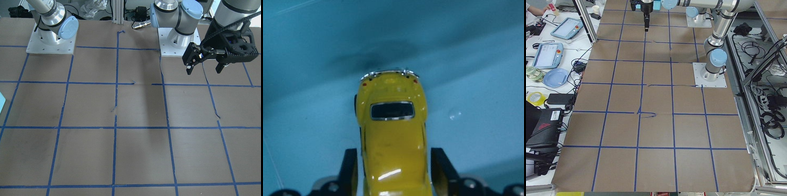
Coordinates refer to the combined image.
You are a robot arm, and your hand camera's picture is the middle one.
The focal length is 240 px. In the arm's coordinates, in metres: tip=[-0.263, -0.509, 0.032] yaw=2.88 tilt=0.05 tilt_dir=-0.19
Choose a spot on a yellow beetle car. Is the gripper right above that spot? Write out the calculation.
Yellow beetle car: pixel (393, 131)
Where the gripper would land: (394, 163)
Error right in the picture ≈ 0.000 m
Error up in the picture ≈ 0.029 m
Picture right, in the arm's axes = (cos(yaw), sin(yaw)) = (cos(2.88), sin(2.88)) = (-0.966, 0.259)
Picture up, in the arm's axes = (-sin(yaw), cos(yaw)) = (-0.259, -0.966)
Move = error right × picture right + error up × picture up = 0.000 × (-0.966, 0.259) + 0.029 × (-0.259, -0.966) = (-0.008, -0.028) m
Target = tip + move = (-0.263, -0.509) + (-0.008, -0.028) = (-0.271, -0.537) m
Length of the move = √((-0.008)² + (-0.028)²) = 0.029 m
Lined up (within 0.02 m)? 0.029 ≥ 0.02, so no
